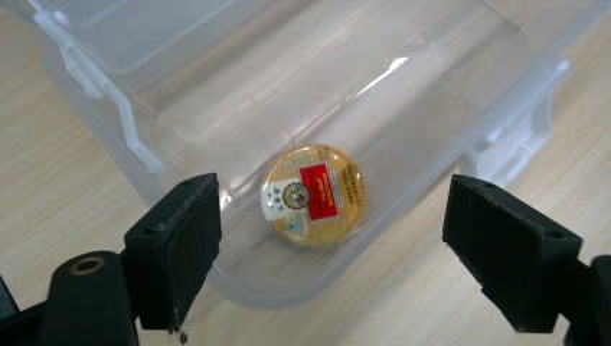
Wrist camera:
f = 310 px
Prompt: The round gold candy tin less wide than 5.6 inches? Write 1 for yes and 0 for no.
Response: 1

